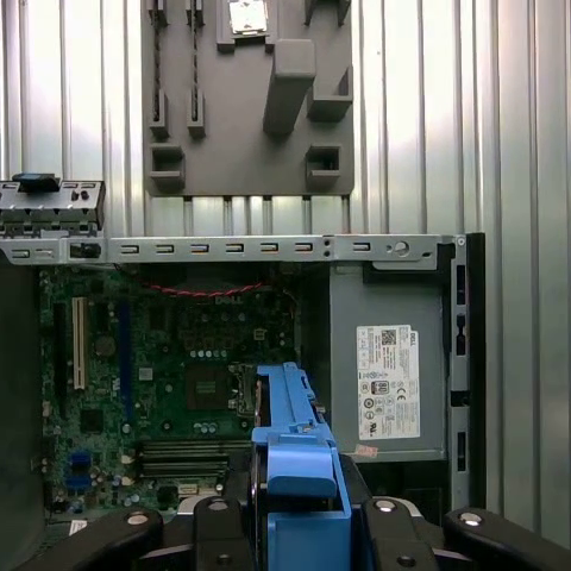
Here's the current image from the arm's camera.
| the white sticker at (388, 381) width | 1.7 in |
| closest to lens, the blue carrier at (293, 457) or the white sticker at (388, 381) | the blue carrier |
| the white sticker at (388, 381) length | 3.0 in |
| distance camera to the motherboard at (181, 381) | 17.9 in |
